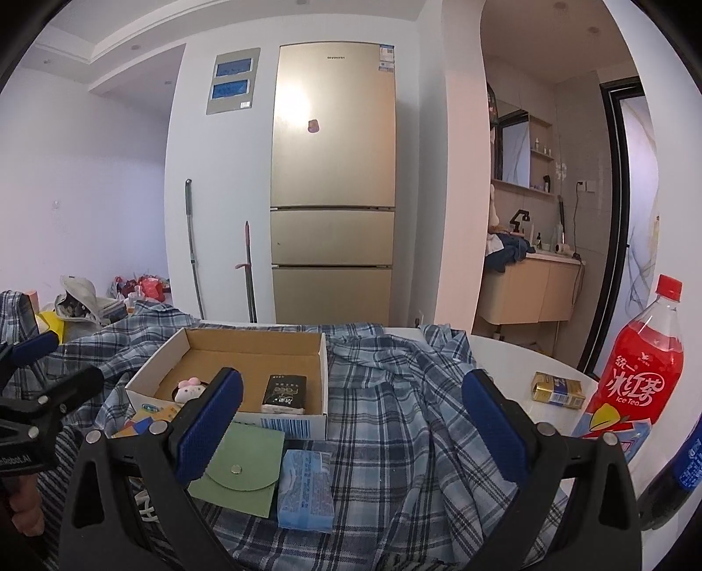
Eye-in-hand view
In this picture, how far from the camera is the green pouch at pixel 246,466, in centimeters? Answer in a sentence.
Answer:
Relative to the camera, the green pouch at pixel 246,466 sits at a depth of 18.2 cm.
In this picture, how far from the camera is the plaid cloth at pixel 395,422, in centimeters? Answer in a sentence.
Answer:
Relative to the camera, the plaid cloth at pixel 395,422 sits at a depth of 27.7 cm.
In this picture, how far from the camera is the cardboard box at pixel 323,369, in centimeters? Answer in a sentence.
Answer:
Relative to the camera, the cardboard box at pixel 323,369 sits at a depth of 32.8 cm.
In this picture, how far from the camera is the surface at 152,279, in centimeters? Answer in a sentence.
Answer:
Relative to the camera, the surface at 152,279 sits at a depth of 248.4 cm.
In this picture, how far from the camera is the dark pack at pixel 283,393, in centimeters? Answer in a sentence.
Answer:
Relative to the camera, the dark pack at pixel 283,393 sits at a depth of 28.9 cm.
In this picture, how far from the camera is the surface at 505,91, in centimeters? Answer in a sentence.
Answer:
Relative to the camera, the surface at 505,91 sits at a depth of 128.6 cm.
